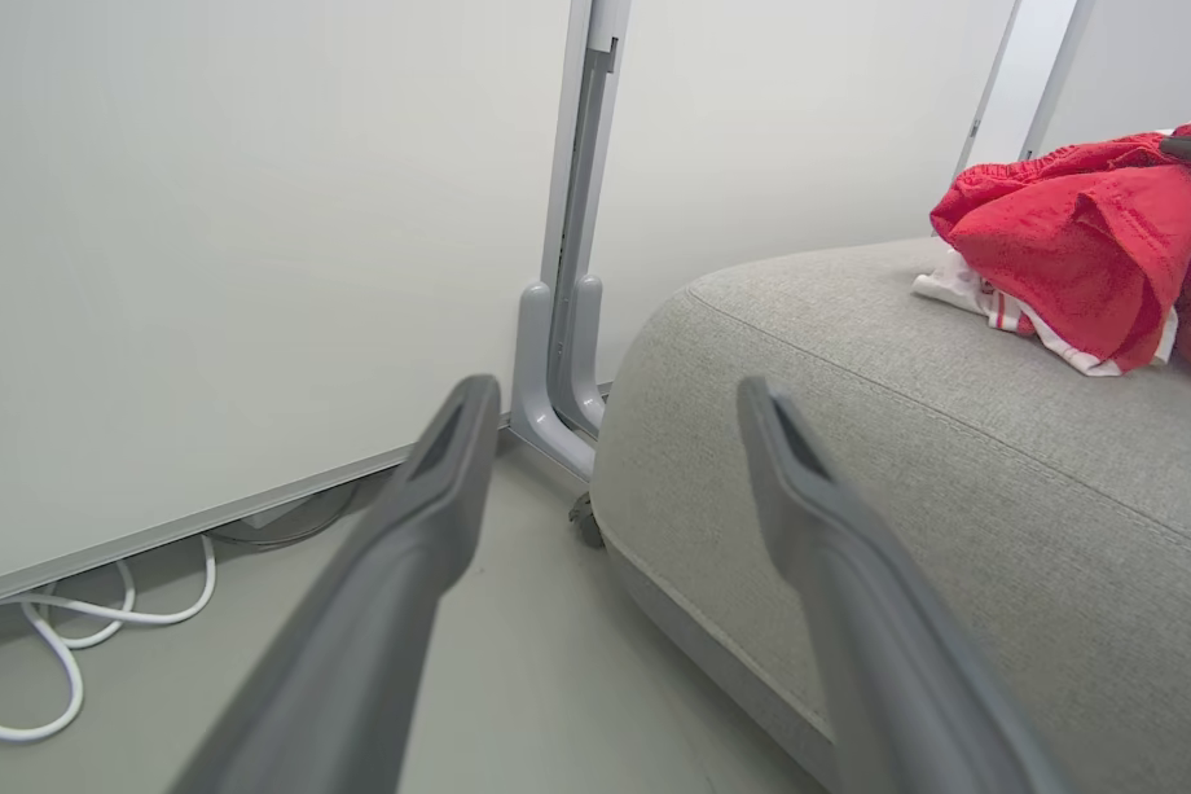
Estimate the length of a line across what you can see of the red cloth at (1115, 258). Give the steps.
True span ≈ 12.8 cm
Edge pixels: (1074, 345), (1165, 155)
Apparent span = √((1165 − 1074)² + (345 − 155)²) = 211 px
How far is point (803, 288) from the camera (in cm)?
45.8
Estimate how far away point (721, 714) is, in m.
0.525
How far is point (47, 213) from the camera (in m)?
0.380
